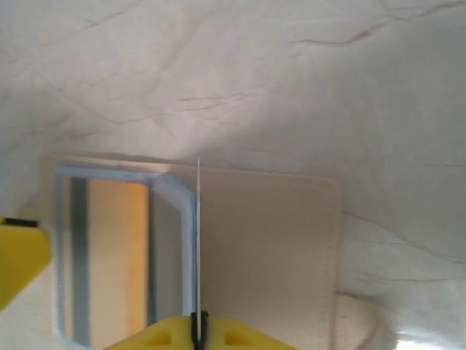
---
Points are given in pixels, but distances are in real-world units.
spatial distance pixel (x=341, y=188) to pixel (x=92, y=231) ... 12.2 cm
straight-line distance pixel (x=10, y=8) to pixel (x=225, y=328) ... 23.1 cm
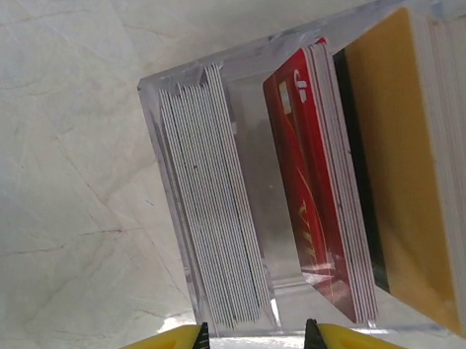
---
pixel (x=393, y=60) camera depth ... 10.0 cm
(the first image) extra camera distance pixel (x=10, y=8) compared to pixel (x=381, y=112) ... 8.6 cm
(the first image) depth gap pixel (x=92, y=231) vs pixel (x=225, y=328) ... 12.3 cm
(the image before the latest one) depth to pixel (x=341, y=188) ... 15.2 cm
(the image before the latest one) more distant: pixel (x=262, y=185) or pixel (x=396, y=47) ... pixel (x=262, y=185)
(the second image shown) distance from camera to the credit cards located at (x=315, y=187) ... 12.5 cm
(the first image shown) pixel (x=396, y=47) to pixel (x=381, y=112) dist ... 2.1 cm
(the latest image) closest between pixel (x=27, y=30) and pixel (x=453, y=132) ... pixel (x=453, y=132)
